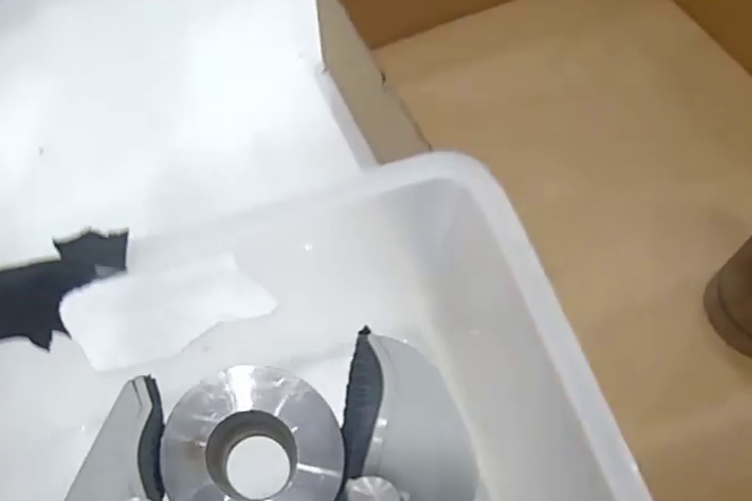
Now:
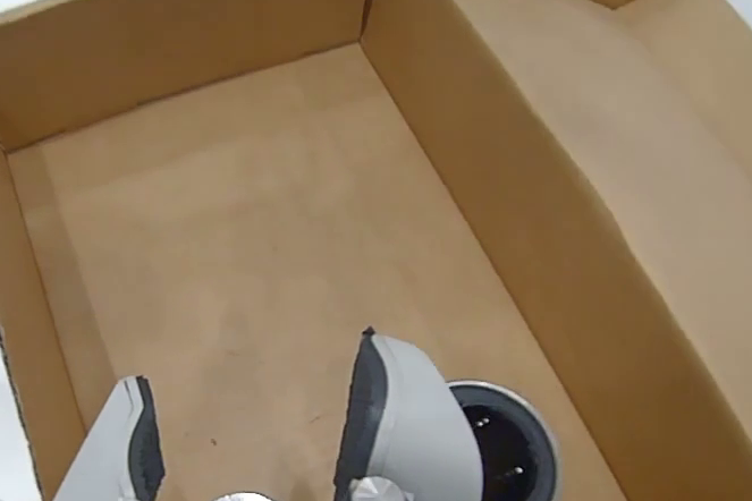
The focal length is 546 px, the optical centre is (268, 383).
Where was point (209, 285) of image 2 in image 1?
[533, 153]
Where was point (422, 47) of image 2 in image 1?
out of view
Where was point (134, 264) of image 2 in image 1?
[461, 141]
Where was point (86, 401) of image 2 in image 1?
hidden
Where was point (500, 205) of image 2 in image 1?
out of view
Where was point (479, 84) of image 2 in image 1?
out of view
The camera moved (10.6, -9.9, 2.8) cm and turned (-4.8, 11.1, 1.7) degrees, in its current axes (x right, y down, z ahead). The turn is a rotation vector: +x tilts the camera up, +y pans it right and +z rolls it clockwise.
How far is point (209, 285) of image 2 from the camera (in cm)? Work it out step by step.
Match in image 1: (533, 153)
Lens distortion: too large to triangulate
Depth by eye: about 25.2 cm
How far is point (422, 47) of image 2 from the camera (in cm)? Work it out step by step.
Match in image 1: out of view, so can't triangulate
Depth by eye: about 24.4 cm
